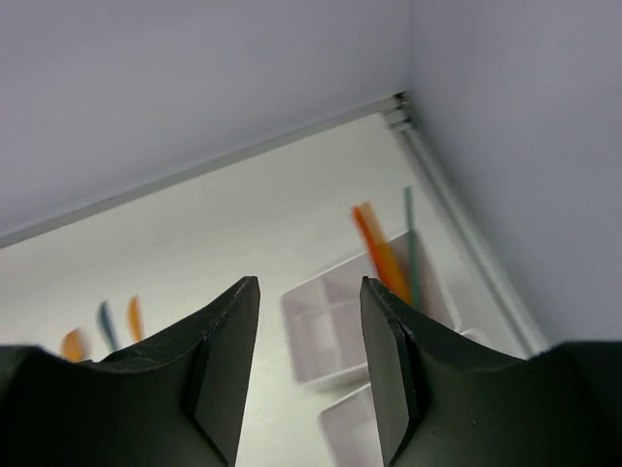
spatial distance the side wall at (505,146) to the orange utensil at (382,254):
19cm
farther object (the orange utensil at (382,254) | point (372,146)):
Point (372,146)
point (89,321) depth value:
50cm
